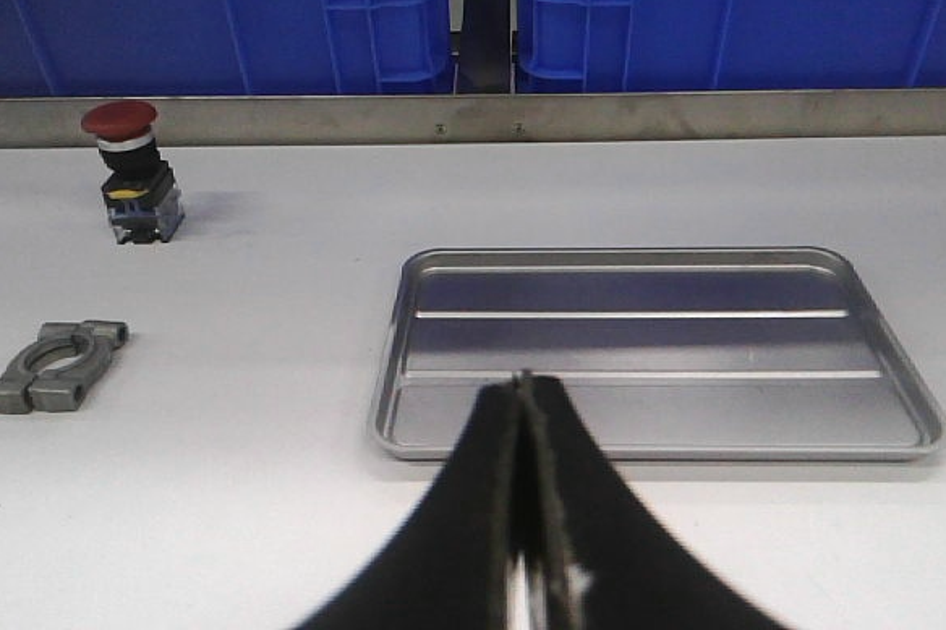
**How distant is the tray seen at (x=690, y=353) from the gripper fingertips (cm)? Digits only.**
26.3

**tcp to the grey metal clamp along the approach axis, how far
(Unit: cm) Digits only.**
20.2

**is the grey metal clamp more right than the gripper fingers
Write 1 for yes and 0 for no.**
0

